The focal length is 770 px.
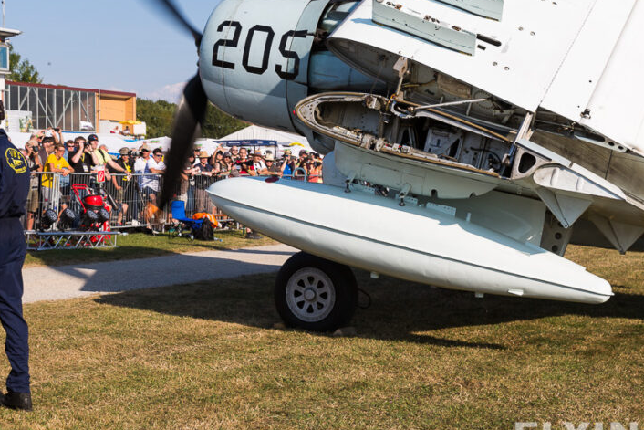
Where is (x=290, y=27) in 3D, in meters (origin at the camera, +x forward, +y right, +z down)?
(8.12, -0.34, -2.00)

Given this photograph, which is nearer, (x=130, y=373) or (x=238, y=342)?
(x=130, y=373)

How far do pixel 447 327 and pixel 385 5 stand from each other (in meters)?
3.31

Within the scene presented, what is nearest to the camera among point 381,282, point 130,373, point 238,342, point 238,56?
point 130,373

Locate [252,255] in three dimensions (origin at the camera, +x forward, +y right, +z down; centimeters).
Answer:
(1324, -120, 69)

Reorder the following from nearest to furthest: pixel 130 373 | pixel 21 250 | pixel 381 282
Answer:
pixel 21 250 < pixel 130 373 < pixel 381 282

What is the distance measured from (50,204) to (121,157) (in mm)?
3207

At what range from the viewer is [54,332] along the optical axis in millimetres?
7099

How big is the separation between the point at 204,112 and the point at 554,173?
4.15 meters

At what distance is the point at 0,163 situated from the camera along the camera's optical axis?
4.80 metres

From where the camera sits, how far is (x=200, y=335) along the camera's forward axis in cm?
722

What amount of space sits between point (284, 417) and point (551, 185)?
3.13 m

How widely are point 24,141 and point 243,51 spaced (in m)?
16.4

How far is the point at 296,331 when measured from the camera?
292 inches

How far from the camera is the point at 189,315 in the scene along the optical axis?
8.07 m

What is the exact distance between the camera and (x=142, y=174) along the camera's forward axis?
1483 centimetres

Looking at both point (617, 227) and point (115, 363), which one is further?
point (617, 227)

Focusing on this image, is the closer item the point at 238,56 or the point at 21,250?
the point at 21,250

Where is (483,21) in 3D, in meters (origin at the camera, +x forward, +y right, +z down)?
(6.44, 1.36, -1.62)

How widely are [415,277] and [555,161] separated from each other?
1558 mm

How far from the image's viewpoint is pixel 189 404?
5.25 meters

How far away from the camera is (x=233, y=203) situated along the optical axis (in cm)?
741

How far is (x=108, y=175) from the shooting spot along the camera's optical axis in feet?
46.1
